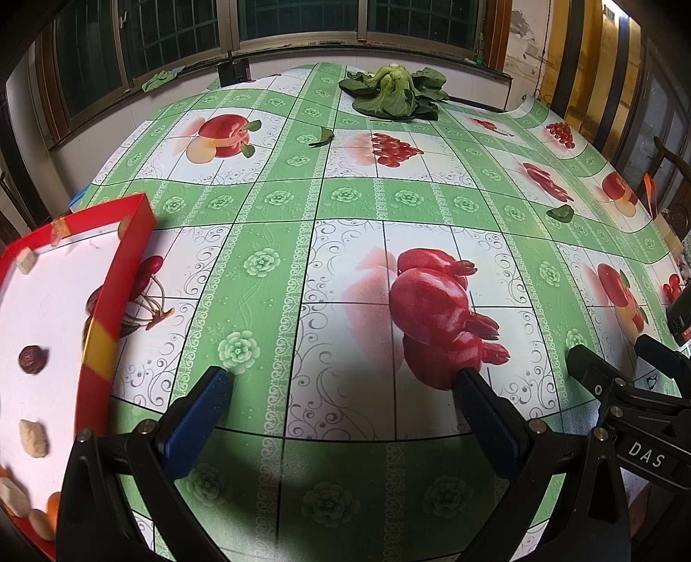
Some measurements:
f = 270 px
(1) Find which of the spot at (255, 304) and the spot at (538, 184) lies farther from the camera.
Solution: The spot at (538, 184)
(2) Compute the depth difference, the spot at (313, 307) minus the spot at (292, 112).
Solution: -5.6 inches
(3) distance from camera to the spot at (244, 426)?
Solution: 3.8 inches
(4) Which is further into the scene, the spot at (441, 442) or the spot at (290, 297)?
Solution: The spot at (290, 297)
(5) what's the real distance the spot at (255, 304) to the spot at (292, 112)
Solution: 10.7 inches
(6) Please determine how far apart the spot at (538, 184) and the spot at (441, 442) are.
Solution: 11.9 inches
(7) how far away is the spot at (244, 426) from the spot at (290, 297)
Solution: 2.7 inches
